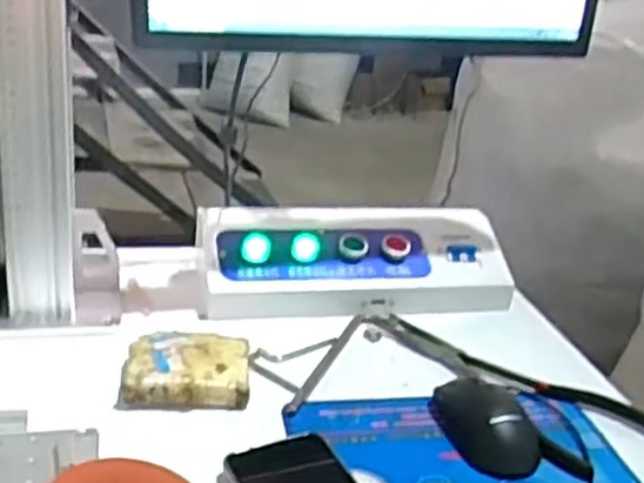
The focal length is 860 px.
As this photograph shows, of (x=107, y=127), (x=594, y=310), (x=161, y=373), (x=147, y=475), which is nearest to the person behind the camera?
(x=147, y=475)

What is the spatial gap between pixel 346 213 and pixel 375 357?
7.08 inches

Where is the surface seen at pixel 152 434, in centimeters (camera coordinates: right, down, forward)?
(-12.7, 14.4, 64.2)

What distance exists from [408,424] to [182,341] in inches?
7.77

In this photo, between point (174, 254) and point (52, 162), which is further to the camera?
point (174, 254)

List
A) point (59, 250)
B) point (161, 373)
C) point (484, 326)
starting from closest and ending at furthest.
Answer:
1. point (161, 373)
2. point (59, 250)
3. point (484, 326)

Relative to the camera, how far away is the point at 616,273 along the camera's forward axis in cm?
117.0

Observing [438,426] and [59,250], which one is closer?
[438,426]

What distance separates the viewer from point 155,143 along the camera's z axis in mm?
2126

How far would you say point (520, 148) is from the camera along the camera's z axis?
1222mm

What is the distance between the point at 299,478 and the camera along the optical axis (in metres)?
0.585

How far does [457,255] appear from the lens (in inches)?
34.62

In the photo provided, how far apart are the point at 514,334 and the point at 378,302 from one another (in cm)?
14.5

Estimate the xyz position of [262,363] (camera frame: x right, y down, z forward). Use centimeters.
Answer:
(-5.1, 10.6, 74.0)

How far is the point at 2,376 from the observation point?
68.5 cm

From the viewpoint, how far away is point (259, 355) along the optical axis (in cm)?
75.6

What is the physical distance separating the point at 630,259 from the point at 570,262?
11.0 centimetres

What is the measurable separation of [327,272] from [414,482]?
28.3 centimetres

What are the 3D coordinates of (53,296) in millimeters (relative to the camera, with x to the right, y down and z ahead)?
(-236, 49, 761)

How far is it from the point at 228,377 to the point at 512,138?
70.3 centimetres

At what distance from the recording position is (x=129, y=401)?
0.662 meters

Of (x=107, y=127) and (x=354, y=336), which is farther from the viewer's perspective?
(x=107, y=127)

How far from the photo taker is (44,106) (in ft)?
2.290
